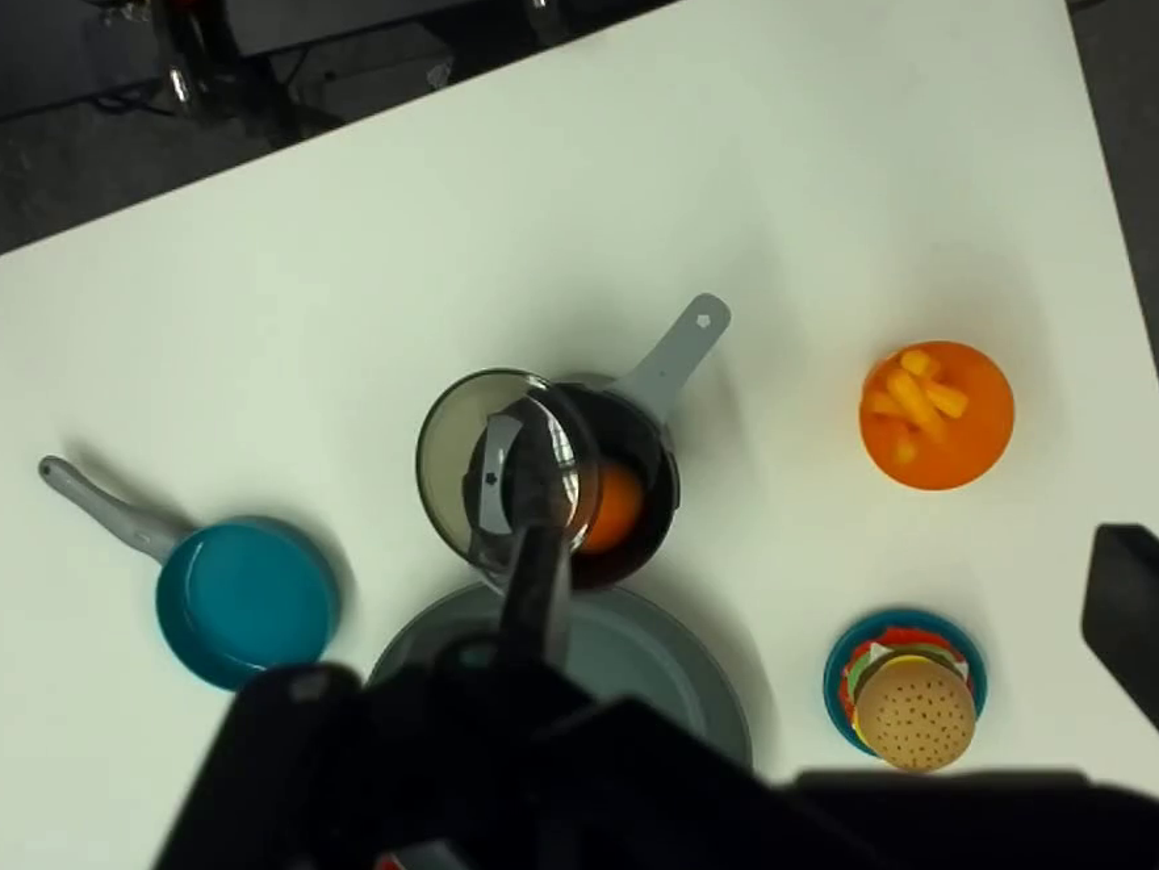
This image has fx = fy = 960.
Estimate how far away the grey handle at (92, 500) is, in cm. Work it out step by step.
Real size ≈ 9.4 cm
Endpoints: (38, 469), (173, 547)
Size in pixels = sqrt((173 - 38)^2 + (547 - 469)^2) = 156 px
Depth = focal length * real size / size in pixels = 960 * 9.4 / 156 = 57.8 cm
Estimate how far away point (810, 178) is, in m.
0.553
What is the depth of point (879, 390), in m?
0.520
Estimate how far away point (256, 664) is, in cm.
62.7
